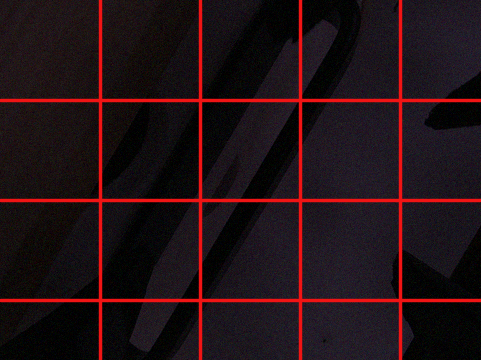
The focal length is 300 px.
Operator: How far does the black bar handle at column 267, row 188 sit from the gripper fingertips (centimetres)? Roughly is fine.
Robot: 2 centimetres
